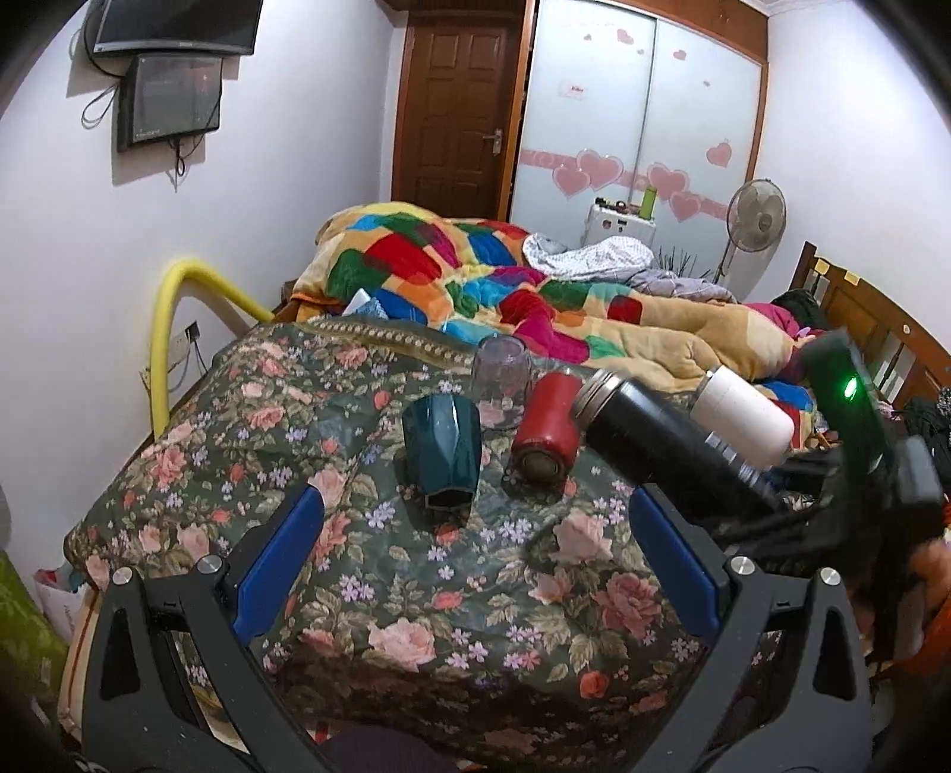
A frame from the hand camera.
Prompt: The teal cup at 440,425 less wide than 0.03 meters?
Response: No.

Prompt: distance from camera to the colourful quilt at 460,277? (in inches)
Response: 34.5 inches.

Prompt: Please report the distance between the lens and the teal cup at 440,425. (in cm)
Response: 30.1 centimeters.

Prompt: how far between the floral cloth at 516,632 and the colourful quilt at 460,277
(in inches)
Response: 31.2 inches.

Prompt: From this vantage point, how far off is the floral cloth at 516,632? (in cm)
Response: 22.4 centimeters.

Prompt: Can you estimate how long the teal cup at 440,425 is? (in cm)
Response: 10.0 centimeters.

